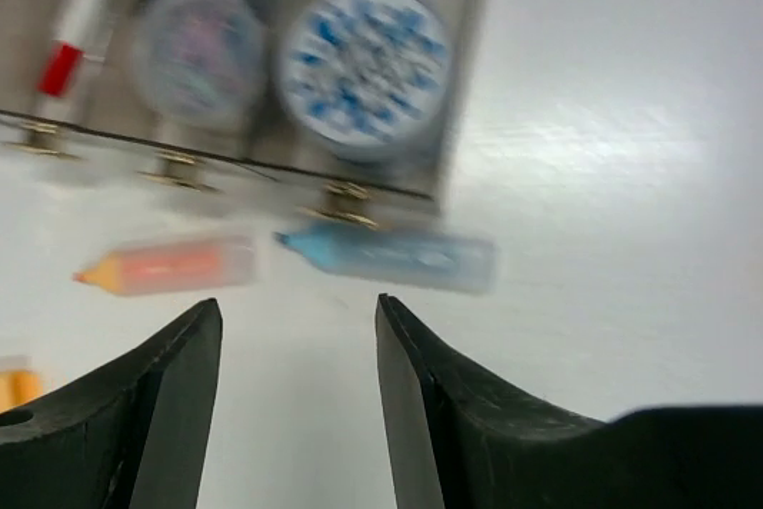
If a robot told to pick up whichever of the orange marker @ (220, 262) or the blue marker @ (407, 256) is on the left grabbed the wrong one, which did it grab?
the blue marker
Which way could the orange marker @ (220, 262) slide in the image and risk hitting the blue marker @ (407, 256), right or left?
right
